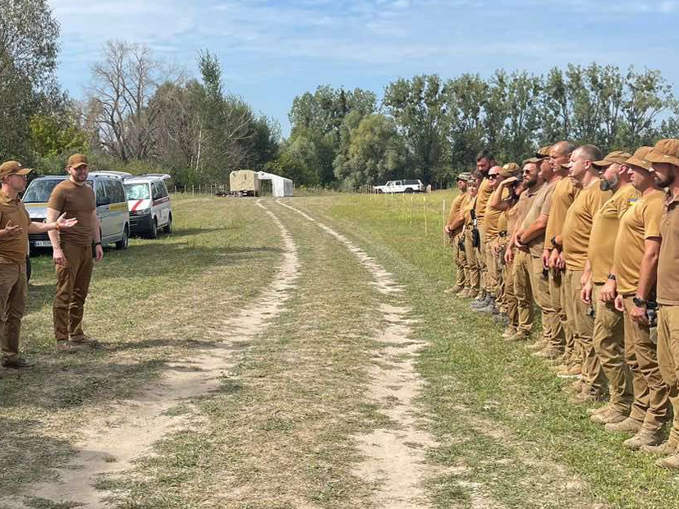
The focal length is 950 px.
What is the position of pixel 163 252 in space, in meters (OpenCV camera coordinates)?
(-4.26, -0.04, 22.61)

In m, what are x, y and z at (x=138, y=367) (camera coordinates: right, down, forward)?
(-1.98, 1.12, 9.21)

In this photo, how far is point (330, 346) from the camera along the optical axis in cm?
1058

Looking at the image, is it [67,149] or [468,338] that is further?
[67,149]

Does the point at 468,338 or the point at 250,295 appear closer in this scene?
the point at 468,338

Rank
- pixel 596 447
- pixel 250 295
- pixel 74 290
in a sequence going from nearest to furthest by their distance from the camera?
pixel 596 447 → pixel 74 290 → pixel 250 295

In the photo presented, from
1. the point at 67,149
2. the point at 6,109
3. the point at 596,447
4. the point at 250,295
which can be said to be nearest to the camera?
the point at 596,447

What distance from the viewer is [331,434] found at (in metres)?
7.03

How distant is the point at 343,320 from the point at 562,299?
3.46m

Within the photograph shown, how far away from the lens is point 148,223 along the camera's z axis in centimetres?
2650

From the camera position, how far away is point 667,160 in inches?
275

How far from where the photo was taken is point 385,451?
6692 millimetres

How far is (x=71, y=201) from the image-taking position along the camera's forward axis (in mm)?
9666

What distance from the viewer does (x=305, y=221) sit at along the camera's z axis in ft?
130

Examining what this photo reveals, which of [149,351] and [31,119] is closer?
[149,351]

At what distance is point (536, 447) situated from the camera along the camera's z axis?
6.94 meters

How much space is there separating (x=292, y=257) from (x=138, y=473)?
15944 millimetres

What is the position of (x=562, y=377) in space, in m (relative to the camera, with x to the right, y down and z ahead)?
(2.10, 1.16, 9.46)

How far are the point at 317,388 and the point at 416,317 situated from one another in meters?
4.87

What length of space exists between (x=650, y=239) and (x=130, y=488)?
407 cm

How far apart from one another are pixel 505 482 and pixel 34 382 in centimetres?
448

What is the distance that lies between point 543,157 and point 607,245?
3.53m

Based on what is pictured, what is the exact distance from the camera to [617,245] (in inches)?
302
